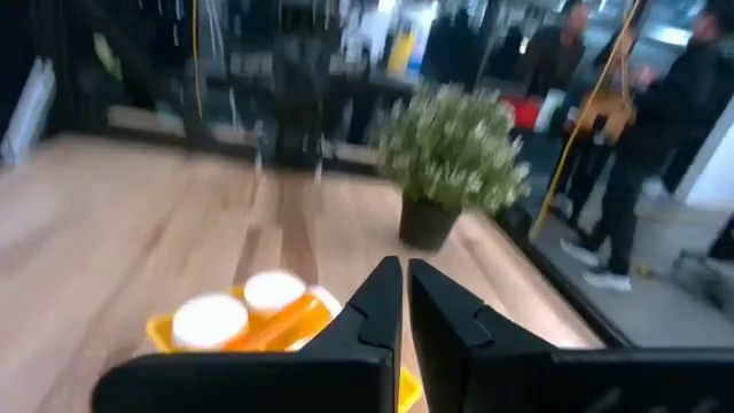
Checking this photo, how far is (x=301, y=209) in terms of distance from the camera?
0.55 metres

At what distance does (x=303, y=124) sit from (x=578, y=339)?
52.4 centimetres

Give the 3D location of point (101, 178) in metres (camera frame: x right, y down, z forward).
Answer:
(-0.371, -0.039, 0.502)

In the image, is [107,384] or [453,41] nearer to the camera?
[107,384]

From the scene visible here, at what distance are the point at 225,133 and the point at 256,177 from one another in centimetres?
12.1

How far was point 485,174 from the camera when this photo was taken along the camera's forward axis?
42.5 centimetres

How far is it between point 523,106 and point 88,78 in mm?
2432

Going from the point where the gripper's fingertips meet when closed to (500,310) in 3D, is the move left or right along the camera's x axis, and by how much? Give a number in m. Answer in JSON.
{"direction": "right", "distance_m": 0.139}

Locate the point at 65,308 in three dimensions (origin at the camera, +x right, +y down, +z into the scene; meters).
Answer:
(-0.254, 0.083, 0.303)

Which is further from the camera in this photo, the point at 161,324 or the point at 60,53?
the point at 60,53

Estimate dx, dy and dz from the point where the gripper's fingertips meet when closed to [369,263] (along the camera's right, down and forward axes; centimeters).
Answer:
(-1.6, 5.1, 35.6)

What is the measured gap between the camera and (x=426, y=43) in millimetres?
1174

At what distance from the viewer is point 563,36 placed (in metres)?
2.51

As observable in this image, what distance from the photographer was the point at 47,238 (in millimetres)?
372

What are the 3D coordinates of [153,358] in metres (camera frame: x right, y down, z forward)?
(-0.021, 0.014, 0.035)

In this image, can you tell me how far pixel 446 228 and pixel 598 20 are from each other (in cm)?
269.6

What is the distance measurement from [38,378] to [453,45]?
9.829ft

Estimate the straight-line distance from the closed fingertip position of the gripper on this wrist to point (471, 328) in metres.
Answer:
0.04

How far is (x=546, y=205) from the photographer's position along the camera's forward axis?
3.07 metres

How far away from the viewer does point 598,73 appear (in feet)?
8.22

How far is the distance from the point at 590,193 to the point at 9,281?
3211 millimetres

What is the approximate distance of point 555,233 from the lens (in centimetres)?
297.1

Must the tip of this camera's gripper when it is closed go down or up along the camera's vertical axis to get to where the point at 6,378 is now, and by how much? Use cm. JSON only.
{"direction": "down", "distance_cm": 9.4}

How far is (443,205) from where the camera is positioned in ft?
1.48

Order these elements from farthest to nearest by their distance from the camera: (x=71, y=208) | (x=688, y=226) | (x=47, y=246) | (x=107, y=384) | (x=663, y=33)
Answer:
(x=688, y=226) → (x=663, y=33) → (x=71, y=208) → (x=47, y=246) → (x=107, y=384)

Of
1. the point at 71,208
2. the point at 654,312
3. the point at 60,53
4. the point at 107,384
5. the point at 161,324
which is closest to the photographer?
the point at 107,384

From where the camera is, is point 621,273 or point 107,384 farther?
point 621,273
